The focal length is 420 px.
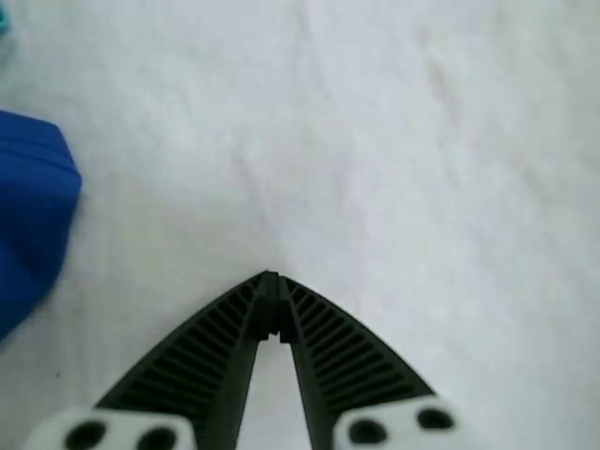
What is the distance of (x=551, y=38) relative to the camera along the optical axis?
0.11 meters

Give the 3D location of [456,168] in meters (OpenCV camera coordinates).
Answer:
(0.043, -0.016, 0.117)

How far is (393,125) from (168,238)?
71 millimetres

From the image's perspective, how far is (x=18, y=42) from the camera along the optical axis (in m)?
0.12

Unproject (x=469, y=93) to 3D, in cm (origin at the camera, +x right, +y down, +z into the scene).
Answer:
(4.5, -3.5, 11.3)

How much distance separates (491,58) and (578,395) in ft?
0.33

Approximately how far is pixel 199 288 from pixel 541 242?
9.9 cm

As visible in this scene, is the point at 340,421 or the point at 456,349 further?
the point at 456,349

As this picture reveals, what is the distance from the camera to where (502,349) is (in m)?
0.12

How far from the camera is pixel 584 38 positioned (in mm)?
110

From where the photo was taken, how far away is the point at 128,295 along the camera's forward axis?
12.7 centimetres

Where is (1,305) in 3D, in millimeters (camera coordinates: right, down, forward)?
(-79, 21, 112)

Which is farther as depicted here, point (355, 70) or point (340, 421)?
point (355, 70)

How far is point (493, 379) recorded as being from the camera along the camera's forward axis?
126 mm

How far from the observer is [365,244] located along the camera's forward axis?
12.1 cm

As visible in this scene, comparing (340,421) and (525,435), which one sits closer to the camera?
(340,421)

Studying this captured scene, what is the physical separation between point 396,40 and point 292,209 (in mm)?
53

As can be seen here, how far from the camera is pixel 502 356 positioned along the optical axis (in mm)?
125

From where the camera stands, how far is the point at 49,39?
115mm

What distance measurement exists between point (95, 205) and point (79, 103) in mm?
28

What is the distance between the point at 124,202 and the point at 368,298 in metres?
0.08
